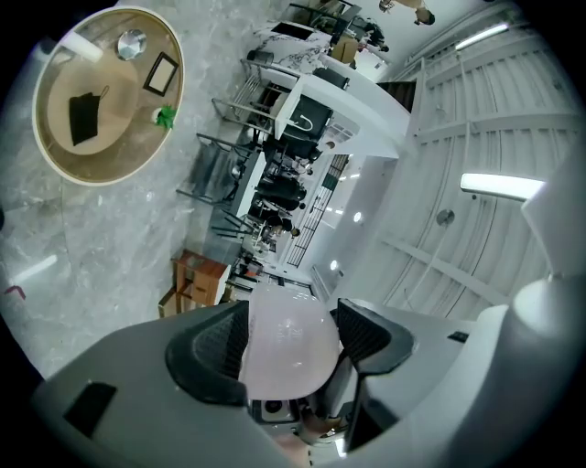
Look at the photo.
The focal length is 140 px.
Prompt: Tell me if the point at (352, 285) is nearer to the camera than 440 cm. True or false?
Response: true

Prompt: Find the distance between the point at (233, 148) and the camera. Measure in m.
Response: approx. 1.269 m

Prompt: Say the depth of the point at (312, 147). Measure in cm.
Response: approx. 196.2 cm

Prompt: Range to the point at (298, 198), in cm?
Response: approx. 194.3 cm

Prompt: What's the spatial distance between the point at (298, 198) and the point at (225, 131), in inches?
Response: approx. 53.7 in

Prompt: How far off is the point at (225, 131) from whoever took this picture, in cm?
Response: approx. 147.0 cm

